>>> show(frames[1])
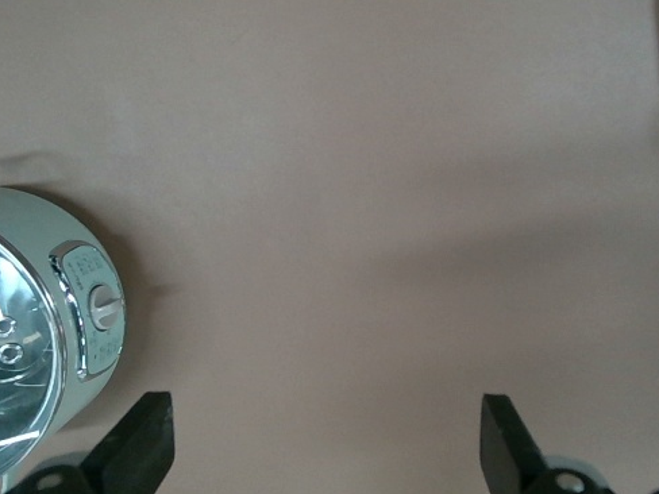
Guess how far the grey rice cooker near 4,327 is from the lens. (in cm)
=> About 51.5 cm
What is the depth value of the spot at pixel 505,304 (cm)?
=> About 55.3 cm
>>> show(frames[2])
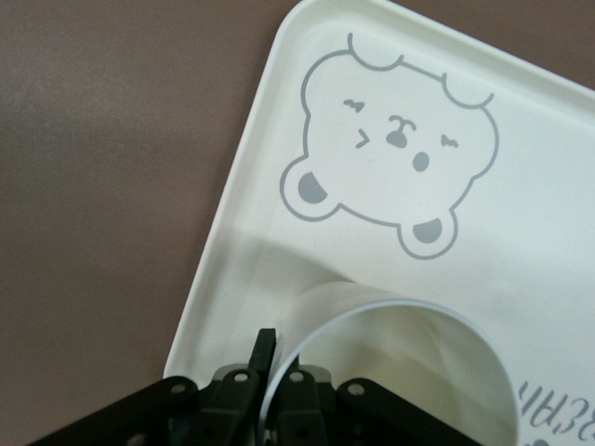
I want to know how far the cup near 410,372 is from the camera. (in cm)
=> About 17.6 cm
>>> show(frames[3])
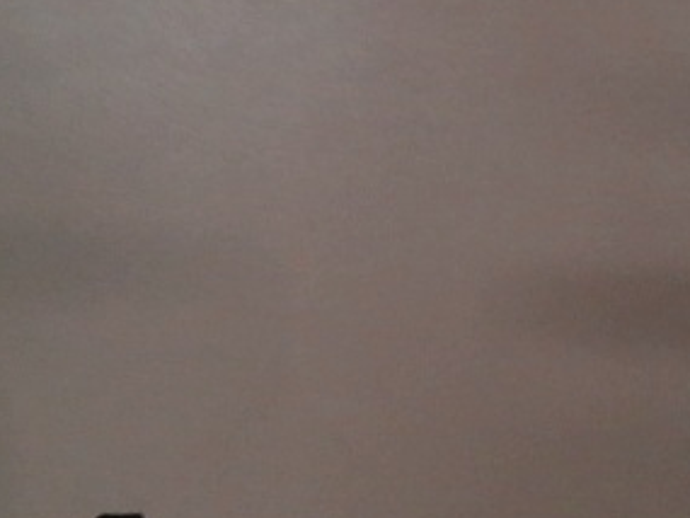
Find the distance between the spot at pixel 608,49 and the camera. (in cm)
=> About 39.4 cm
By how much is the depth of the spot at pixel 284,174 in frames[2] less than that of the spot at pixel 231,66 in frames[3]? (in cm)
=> 25.5 cm
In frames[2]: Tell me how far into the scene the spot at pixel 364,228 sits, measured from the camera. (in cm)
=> About 17.7 cm
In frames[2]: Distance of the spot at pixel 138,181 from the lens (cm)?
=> About 16.8 cm
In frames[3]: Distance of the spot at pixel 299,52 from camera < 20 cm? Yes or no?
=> No
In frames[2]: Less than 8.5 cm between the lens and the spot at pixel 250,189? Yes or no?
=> No
